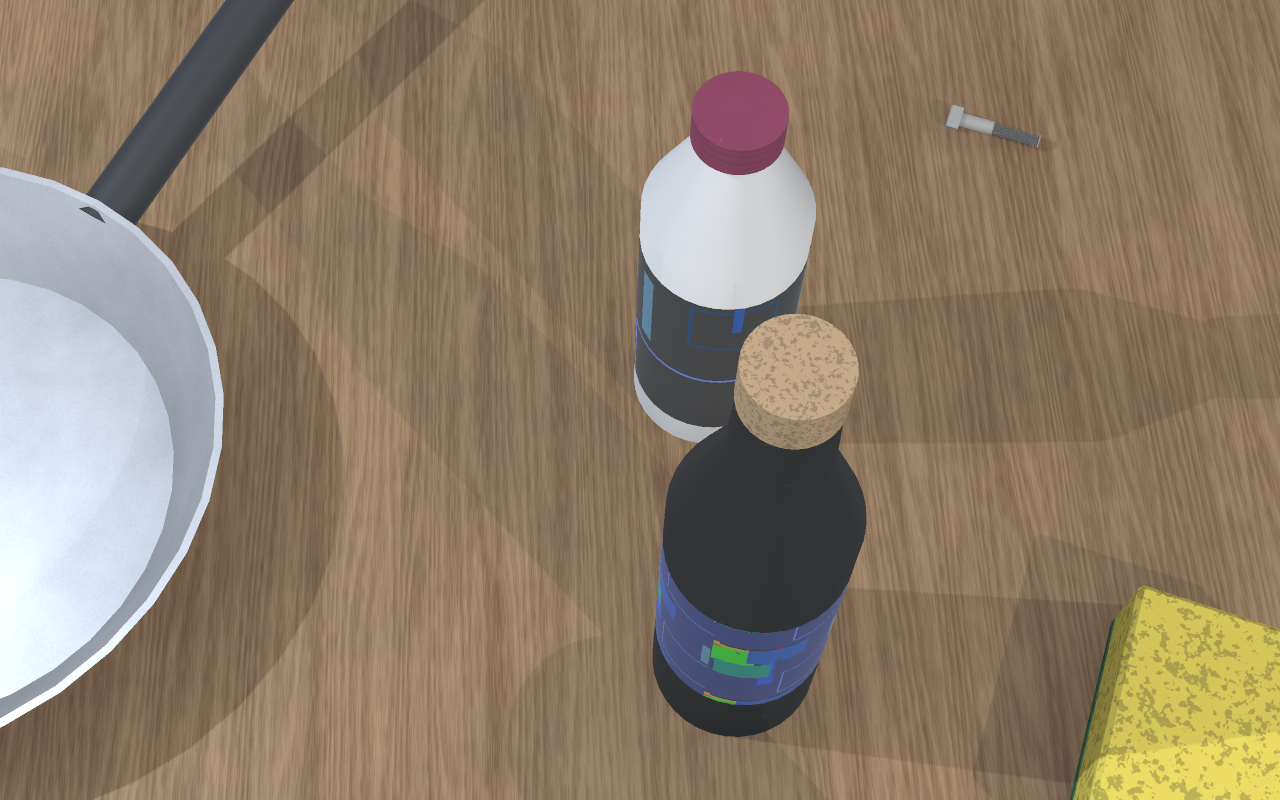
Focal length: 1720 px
<question>Work out how far the bolt at column 988, row 127 is from the camera's viewpoint. In m, please.</question>
<answer>The depth is 0.735 meters.</answer>
<question>Check: the surface at column 279, row 197 nearer than 1 meter to camera? Answer yes or no.</question>
<answer>Yes</answer>
<question>Depth reading at the bottle at column 717, row 251 (m)?</question>
<answer>It's roughly 0.555 meters from the lens.</answer>
<question>What is the true 3D distance from the bolt at column 988, row 127 to the bottle at column 717, row 251 (m)?</question>
<answer>About 0.229 meters, straight-line.</answer>
<question>Is the surface at column 1196, row 607 more remote from the camera than the surface at column 531, row 261? Answer yes or no.</question>
<answer>No</answer>
<question>Depth to the surface at column 681, row 378, please. In m, please.</question>
<answer>I'd estimate 0.629 meters.</answer>
<question>Please tell me the depth of the surface at column 553, row 471 as seen from the camera. In m, please.</question>
<answer>Roughly 0.666 meters.</answer>
